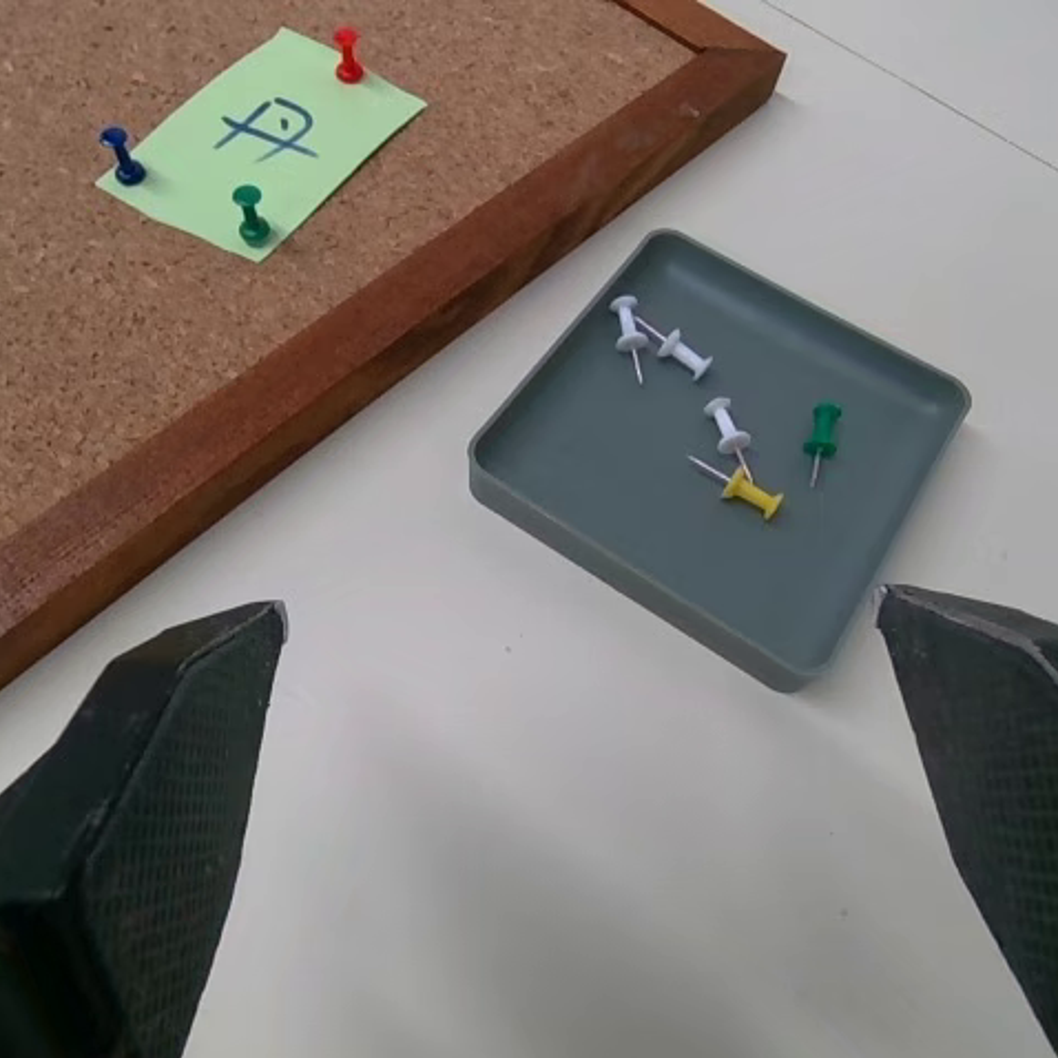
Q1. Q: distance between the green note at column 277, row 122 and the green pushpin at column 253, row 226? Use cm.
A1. 4.2

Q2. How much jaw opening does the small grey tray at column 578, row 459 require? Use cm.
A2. 9.0

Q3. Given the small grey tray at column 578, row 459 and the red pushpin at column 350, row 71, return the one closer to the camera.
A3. small grey tray

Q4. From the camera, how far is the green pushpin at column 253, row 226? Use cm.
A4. 21.2

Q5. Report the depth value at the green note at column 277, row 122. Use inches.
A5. 9.2

